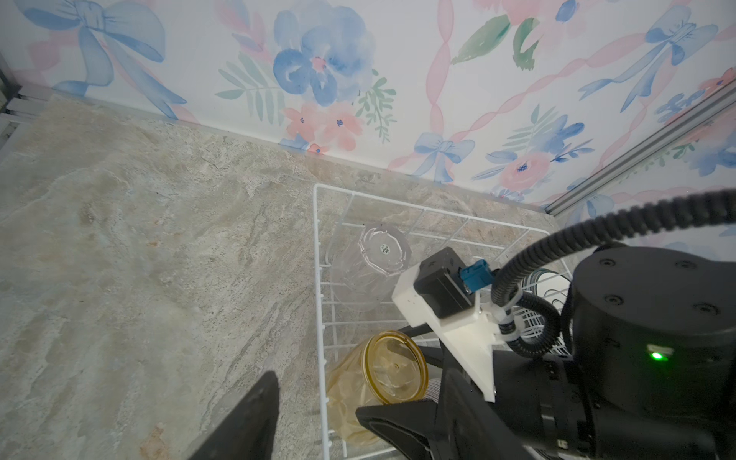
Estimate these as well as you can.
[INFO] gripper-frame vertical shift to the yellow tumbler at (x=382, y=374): down by 116 mm
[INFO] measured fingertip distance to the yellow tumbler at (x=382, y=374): 148 mm
